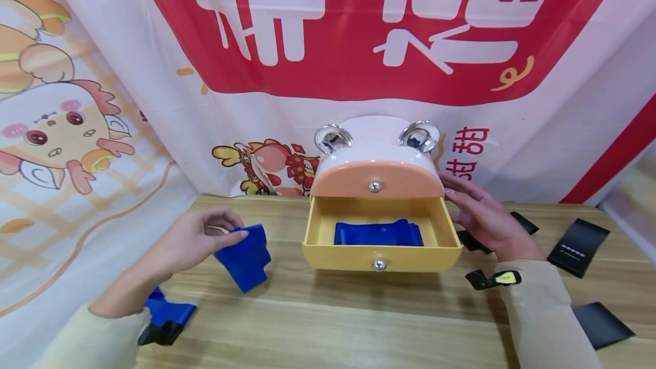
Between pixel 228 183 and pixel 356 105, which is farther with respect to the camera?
pixel 228 183

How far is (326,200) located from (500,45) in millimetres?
406

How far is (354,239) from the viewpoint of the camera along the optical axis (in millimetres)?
423

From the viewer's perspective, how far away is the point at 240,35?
0.406 meters

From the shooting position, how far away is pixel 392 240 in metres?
0.412

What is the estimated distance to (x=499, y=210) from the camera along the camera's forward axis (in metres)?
0.380

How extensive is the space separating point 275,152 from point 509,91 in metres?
0.482

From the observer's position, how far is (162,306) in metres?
0.470

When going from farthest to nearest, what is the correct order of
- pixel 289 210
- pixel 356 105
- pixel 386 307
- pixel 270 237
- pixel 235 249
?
pixel 289 210
pixel 270 237
pixel 356 105
pixel 386 307
pixel 235 249

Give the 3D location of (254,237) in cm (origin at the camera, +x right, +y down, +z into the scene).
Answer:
(-12.7, 9.7, 39.9)

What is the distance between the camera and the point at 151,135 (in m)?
0.588

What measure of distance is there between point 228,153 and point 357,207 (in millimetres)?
378

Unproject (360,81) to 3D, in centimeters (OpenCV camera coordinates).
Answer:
(5.0, -20.8, 44.9)

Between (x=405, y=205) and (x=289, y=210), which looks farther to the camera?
(x=289, y=210)

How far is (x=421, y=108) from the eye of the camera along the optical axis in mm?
477

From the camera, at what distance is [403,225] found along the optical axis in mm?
438

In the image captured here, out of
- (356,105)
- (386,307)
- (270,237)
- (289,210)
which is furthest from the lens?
(289,210)

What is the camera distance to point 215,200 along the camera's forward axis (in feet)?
2.348

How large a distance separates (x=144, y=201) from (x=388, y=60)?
624mm

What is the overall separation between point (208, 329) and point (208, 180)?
1.278 ft

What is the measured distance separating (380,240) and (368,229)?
0.119 feet

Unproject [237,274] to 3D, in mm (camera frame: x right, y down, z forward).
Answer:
(-156, 164, 403)

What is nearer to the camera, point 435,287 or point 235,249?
point 235,249
